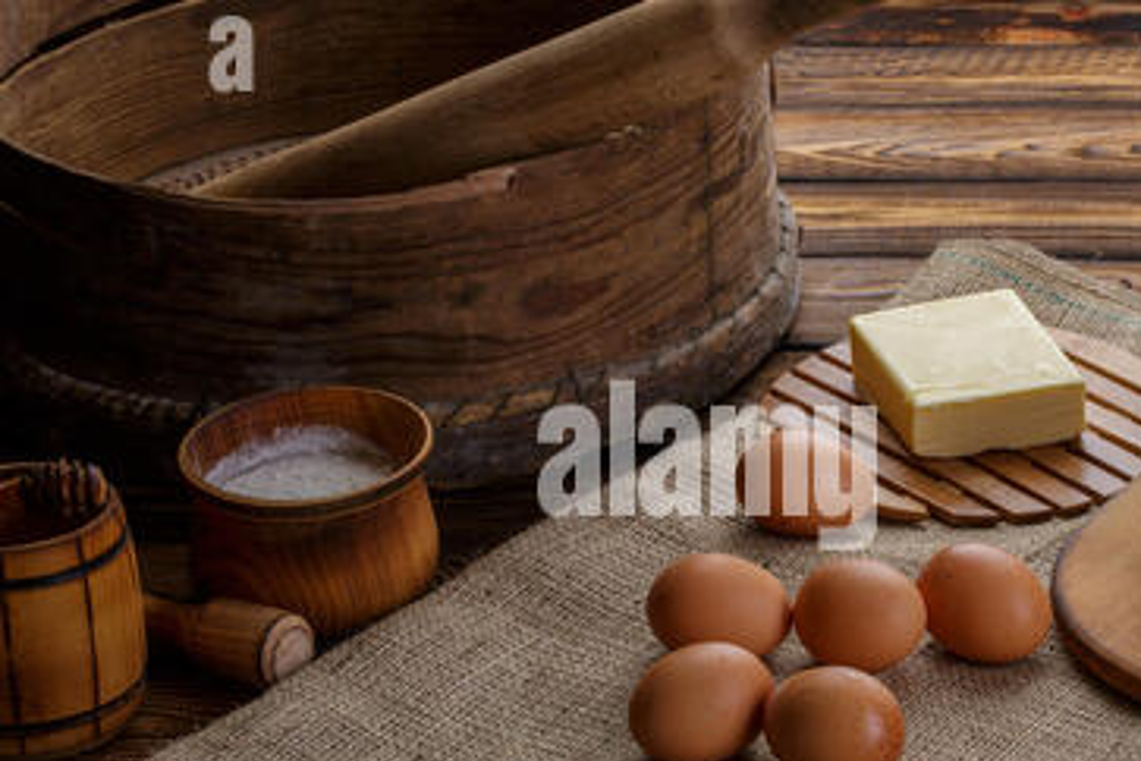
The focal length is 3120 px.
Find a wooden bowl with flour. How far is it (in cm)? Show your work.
Position in the image: (312, 504)
Endpoints: (180, 466), (438, 539)
Size in the image = sqrt((438 - 180)^2 + (539 - 466)^2) = 268 px
Actual size ≈ 10.6 cm
Depth = focal length * actual size / size in the image = 3120 * 10.6 / 268 = 123.4 cm
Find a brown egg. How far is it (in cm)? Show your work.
Position in the image: (699, 705)
Endpoints: (636, 740), (765, 668)
Size in the image = sqrt((765 - 636)^2 + (740 - 668)^2) = 148 px
Actual size ≈ 5.5 cm
Depth = focal length * actual size / size in the image = 3120 * 5.5 / 148 = 115.9 cm
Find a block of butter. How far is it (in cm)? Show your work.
Position in the image: (966, 375)
Endpoints: (850, 347), (1082, 400)
Size in the image = sqrt((1082 - 850)^2 + (400 - 347)^2) = 238 px
Actual size ≈ 10.4 cm
Depth = focal length * actual size / size in the image = 3120 * 10.4 / 238 = 136.3 cm
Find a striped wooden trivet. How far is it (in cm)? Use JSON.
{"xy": [1007, 470], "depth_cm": 134.1}
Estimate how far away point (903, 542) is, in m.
1.30
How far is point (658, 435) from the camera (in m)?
1.38
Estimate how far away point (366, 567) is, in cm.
123.3
